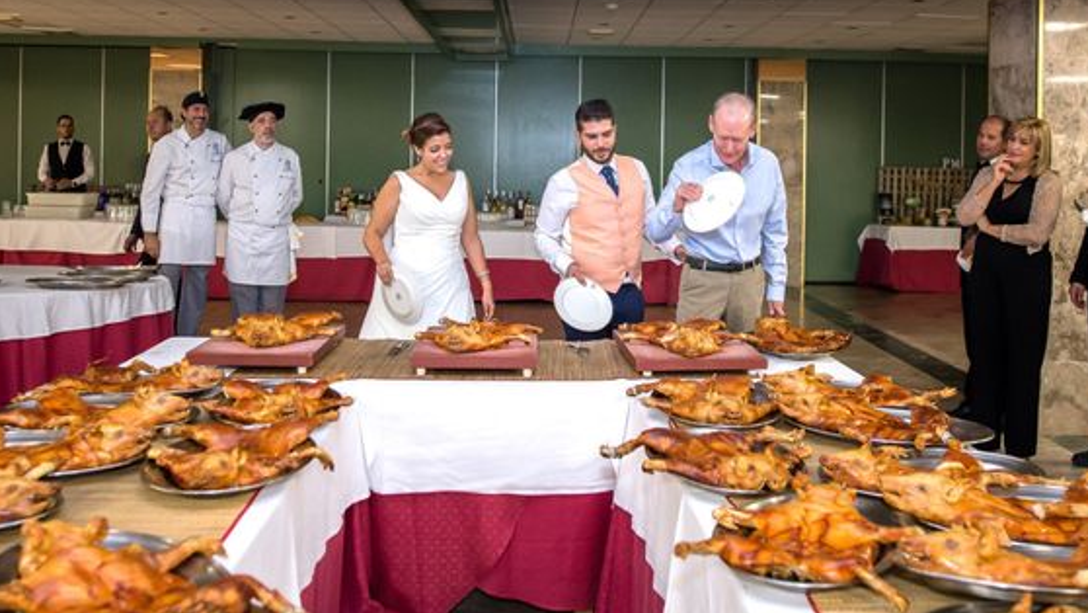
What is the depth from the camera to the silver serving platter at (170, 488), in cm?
175.6
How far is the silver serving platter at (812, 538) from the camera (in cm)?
159.5
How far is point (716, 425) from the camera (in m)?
2.176
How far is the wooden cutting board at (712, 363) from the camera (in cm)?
272.3
